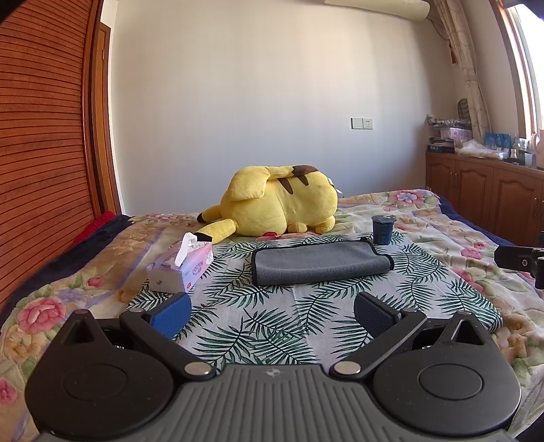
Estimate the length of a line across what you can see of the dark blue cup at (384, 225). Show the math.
Real size ~ 7.9 cm
Edge pixels: (384, 215), (384, 245)
Apparent size = 245 - 215 = 30 px
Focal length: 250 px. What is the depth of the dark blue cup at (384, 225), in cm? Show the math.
Distance from the camera = focal length * real size / apparent size = 250 * 7.9 / 30 = 65.8 cm
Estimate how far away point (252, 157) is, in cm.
173.3
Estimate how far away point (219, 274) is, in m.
0.541
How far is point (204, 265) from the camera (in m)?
0.540
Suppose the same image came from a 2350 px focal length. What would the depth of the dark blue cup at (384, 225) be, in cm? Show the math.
Distance from the camera = focal length * real size / apparent size = 2350 * 7.9 / 30 = 618.8 cm
